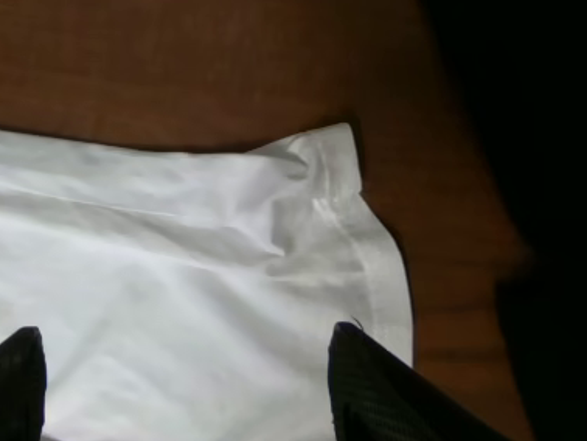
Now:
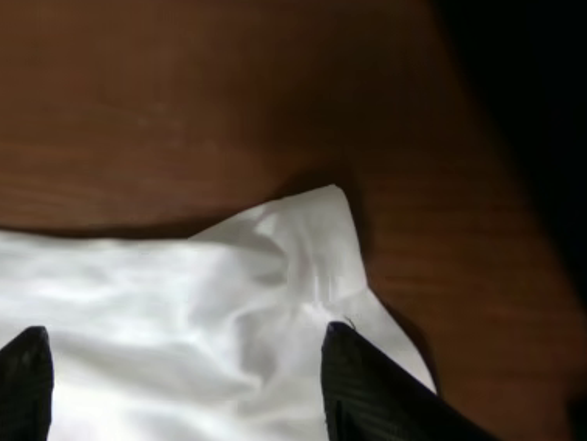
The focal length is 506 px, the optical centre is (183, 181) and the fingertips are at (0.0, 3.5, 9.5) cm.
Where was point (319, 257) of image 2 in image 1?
[330, 168]
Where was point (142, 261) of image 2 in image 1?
[205, 167]
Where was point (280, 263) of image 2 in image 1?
[303, 168]
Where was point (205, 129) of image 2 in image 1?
[255, 82]
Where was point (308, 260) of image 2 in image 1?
[323, 168]
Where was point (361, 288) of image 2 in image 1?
[357, 191]
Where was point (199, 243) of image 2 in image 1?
[247, 155]
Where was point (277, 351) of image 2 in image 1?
[296, 236]
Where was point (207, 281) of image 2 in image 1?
[251, 182]
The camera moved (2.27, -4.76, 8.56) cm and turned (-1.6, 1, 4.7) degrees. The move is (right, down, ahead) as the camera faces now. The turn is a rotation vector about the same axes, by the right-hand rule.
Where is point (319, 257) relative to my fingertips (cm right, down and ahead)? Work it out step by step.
In image 1: (330, 168)
Lens distortion: small
Without the rotation = (330, 168) rotated by (1.6, -1, -4.7) degrees = (319, 142)
Shift in y = 142 − 257 = -115 px
Pixels from centre = 142 − 181 = -39 px
Depth = (focal length × move down − pixels from centre × move ahead) / shift = (506 × (-4.76) − (-39) × 8.56) / (-115) = (-2408.56 − (-333.84)) / (-115) = -2074.72 / (-115) = 18.0 cm
Right of the camera = (x − centre x) × depth / focal length = (319 − 183) × 18.0 / 506 = 4.8 cm
Down from the camera = (y − centre y) × depth / focal length = (257 − 181) × 18.0 / 506 = 2.7 cm
From the fingertips = (right, down, depth) − fingertips = (4.8, 2.7, 18.0) − (0.0, 3.5, 9.5) = (4.8, -0.8, 8.5) cm
Would closing now pinch that exact spot? no
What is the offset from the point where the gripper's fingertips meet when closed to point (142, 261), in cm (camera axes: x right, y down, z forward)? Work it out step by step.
In image 1: (205, 167)
Lens distortion: small
Without the rotation = (205, 167) rotated by (1.6, -1, -4.7) degrees = (194, 151)
Shift in y = 151 − 261 = -110 px
Pixels from centre = 151 − 181 = -30 px
Depth = (focal length × move down − pixels from centre × move ahead) / shift = (506 × (-4.76) − (-30) × 8.56) / (-110) = (-2408.56 − (-256.8)) / (-110) = -2151.76 / (-110) = 19.6 cm
Right of the camera = (x − centre x) × depth / focal length = (142 − 183) × 19.6 / 506 = -1.6 cm
Down from the camera = (y − centre y) × depth / focal length = (261 − 181) × 19.6 / 506 = 3.1 cm
From the fingertips = (right, down, depth) − fingertips = (-1.6, 3.1, 19.6) − (0.0, 3.5, 9.5) = (-1.6, -0.4, 10.1) cm
Would closing now pinch that exact spot? no
